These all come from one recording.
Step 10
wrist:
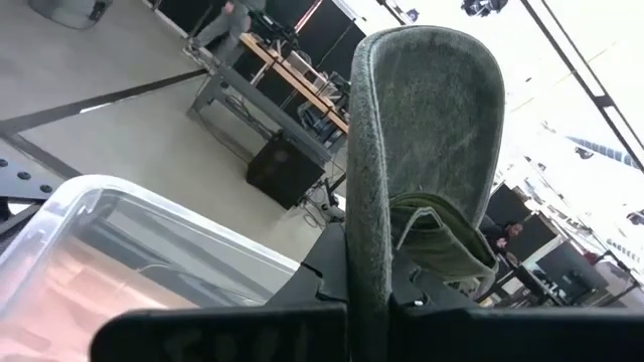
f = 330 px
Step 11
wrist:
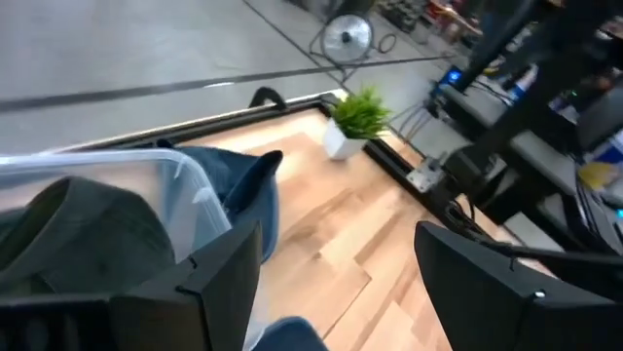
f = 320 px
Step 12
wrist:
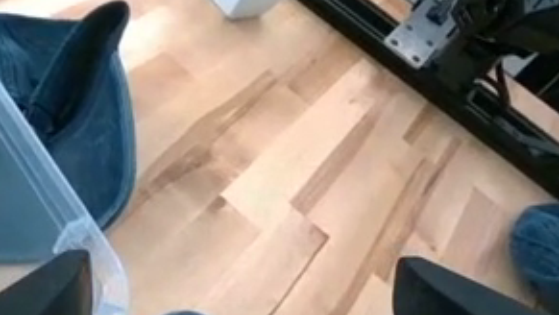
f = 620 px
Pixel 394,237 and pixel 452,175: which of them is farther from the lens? My answer is pixel 452,175.
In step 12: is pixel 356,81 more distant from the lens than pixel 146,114 Yes.
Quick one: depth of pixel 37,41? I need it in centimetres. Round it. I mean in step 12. Roughly 48 centimetres from the viewpoint.
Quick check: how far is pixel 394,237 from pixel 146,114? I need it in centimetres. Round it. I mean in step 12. 24 centimetres
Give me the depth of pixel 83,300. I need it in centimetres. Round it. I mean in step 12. It's about 9 centimetres away.
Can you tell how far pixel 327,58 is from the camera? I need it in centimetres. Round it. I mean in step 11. That's 339 centimetres.
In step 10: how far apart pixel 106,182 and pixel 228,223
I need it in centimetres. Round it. I get 192 centimetres.
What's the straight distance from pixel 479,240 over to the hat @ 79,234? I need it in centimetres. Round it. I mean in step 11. approx 69 centimetres
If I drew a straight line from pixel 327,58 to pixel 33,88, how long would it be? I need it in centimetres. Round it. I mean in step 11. That's roughly 255 centimetres.
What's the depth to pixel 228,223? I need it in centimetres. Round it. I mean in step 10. Depth: 204 centimetres.
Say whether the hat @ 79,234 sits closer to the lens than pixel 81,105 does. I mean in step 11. Yes.
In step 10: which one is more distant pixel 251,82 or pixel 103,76 Pixel 251,82 is more distant.
